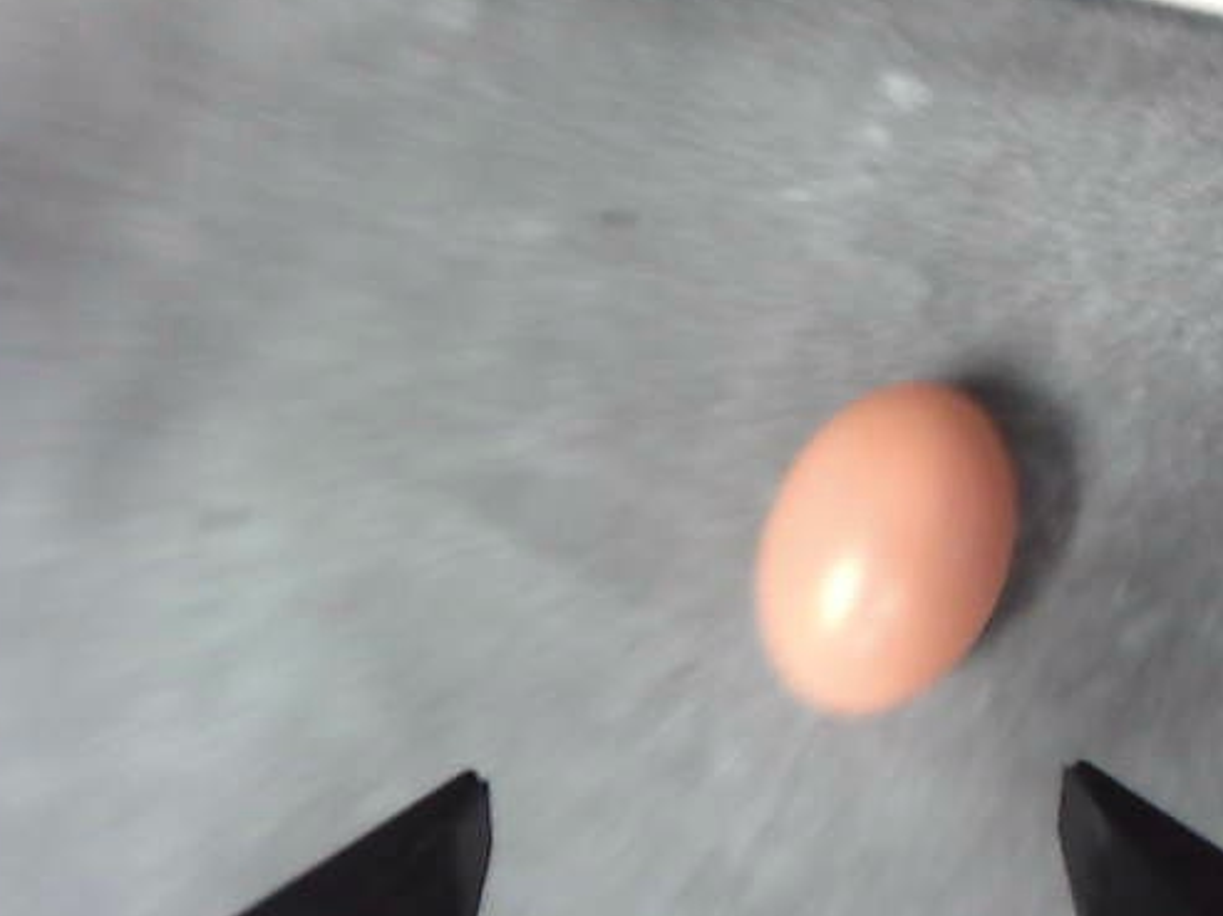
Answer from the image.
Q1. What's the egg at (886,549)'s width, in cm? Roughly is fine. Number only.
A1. 4

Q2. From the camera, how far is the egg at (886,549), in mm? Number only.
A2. 187

